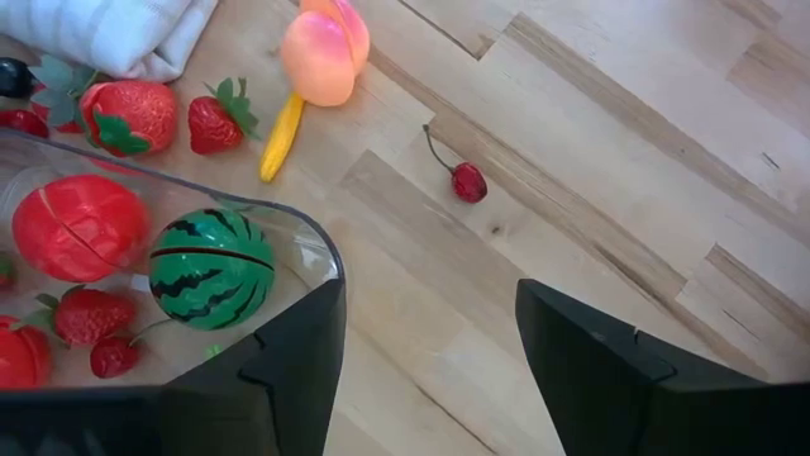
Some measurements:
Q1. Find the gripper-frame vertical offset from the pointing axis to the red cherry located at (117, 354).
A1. down 0.09 m

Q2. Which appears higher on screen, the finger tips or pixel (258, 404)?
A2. the finger tips

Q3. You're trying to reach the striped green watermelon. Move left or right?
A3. left

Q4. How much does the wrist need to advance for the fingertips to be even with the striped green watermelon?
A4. 0.08 m

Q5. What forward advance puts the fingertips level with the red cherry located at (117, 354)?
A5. 0.09 m

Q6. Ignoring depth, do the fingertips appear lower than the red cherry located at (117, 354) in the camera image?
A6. no

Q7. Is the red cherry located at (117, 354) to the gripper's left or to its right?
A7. left

